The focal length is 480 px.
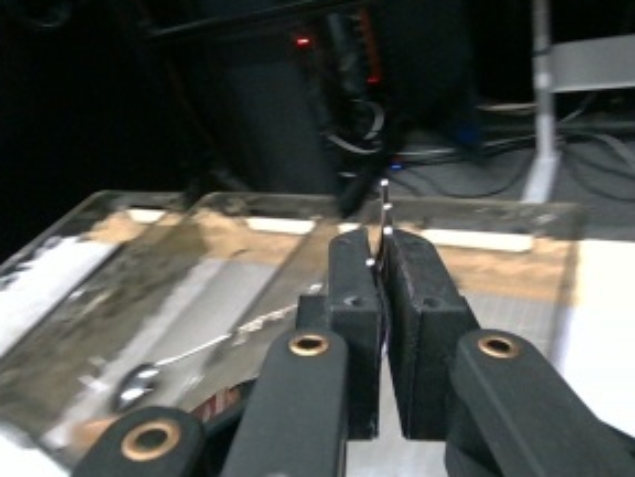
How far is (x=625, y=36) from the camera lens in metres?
1.333

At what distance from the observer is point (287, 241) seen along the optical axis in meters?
0.476

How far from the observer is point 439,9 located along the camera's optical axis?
4.487ft

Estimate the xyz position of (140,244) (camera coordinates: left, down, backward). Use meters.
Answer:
(0.171, 0.005, -0.464)

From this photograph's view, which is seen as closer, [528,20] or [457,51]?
[457,51]

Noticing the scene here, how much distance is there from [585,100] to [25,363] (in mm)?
1810

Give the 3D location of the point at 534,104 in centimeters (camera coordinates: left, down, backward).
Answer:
(-81.8, -50.3, -177.3)

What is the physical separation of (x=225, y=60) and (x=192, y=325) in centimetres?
114.0

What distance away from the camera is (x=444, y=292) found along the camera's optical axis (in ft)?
0.264

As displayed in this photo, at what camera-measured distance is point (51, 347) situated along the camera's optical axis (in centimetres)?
38.6

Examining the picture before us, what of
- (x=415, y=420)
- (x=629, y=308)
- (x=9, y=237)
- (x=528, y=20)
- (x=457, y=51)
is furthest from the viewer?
(x=528, y=20)

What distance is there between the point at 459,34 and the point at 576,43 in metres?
0.358

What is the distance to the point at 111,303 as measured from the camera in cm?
41.1

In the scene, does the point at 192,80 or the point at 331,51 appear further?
the point at 331,51

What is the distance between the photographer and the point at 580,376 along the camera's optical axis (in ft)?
0.961

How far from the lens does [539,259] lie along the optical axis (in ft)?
1.140

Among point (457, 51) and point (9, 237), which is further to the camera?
point (457, 51)

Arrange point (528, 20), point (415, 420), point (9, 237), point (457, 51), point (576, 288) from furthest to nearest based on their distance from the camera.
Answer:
point (528, 20)
point (457, 51)
point (9, 237)
point (576, 288)
point (415, 420)

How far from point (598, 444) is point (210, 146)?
1.613 meters

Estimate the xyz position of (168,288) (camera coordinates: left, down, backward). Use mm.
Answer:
(141, 47, -456)

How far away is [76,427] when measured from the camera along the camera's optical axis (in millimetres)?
388

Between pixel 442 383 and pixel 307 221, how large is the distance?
37.7cm

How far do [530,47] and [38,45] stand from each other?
150.5 cm
